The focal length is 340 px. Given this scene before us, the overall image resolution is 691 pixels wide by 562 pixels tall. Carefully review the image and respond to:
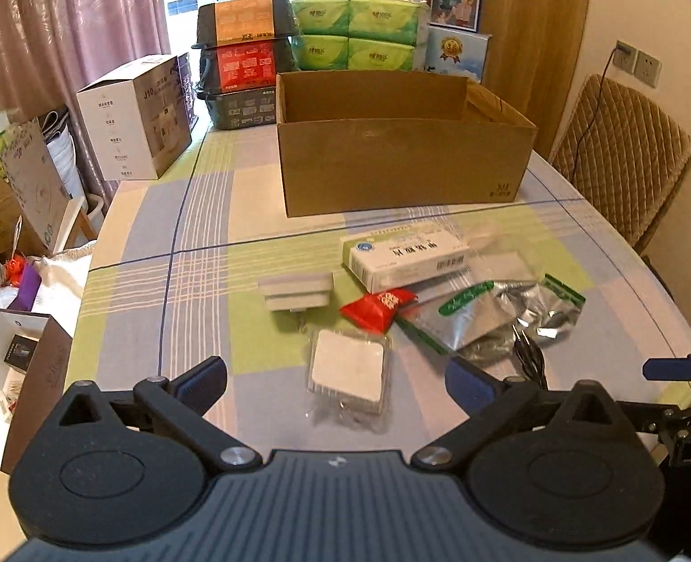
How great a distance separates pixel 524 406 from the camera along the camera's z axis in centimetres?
7.3

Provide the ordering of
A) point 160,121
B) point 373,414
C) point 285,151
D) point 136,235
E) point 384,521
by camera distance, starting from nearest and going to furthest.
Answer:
point 384,521, point 373,414, point 285,151, point 136,235, point 160,121

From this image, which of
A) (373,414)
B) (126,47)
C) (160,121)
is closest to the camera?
(373,414)

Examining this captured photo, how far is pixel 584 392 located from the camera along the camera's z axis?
0.233ft

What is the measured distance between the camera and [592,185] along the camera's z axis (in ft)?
2.560

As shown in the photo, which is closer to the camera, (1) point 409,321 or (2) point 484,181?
(1) point 409,321

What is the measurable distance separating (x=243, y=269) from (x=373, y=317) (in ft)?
0.491

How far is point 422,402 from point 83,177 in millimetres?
1626

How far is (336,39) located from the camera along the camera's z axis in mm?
514

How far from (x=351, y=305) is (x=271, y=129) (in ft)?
1.404

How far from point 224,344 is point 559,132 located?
1.189 m

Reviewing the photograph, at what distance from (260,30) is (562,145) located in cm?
94.3

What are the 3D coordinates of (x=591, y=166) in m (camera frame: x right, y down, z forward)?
(0.746, -0.343, 0.767)

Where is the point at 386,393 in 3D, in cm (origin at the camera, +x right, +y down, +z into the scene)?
(3.3, 9.2, 26.2)

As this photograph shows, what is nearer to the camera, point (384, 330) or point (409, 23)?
point (384, 330)

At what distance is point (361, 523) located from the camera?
44mm

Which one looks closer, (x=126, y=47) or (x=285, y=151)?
(x=285, y=151)

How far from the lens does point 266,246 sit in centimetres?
37.2

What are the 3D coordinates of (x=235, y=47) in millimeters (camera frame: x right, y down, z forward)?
(-187, -401, 451)

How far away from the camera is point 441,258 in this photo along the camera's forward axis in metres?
0.327

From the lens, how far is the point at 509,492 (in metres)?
0.046

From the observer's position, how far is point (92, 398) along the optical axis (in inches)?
2.67

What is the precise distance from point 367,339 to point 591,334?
0.856 feet
